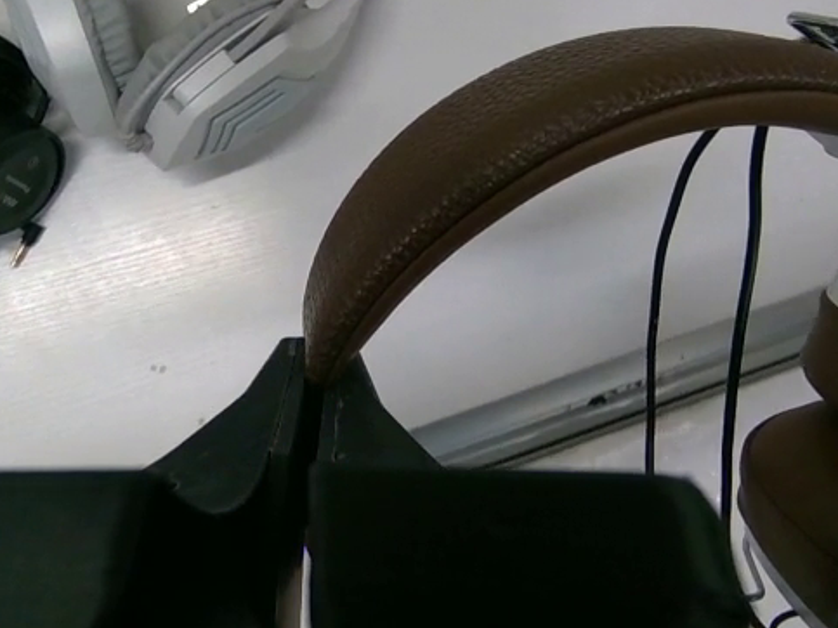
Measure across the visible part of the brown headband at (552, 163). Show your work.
Actual size: about 8.7 cm
Edge pixels: (310, 269), (818, 48)
Apparent size = sqrt((818 - 310)^2 + (269 - 48)^2) = 554 px
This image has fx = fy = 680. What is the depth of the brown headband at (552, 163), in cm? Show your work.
Depth = focal length * actual size / apparent size = 680 * 8.7 / 554 = 10.7 cm
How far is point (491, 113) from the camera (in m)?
0.105
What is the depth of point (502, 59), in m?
0.423
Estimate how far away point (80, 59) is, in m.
0.312
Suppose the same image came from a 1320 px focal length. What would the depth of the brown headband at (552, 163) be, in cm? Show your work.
Depth = focal length * actual size / apparent size = 1320 * 8.7 / 554 = 20.7 cm
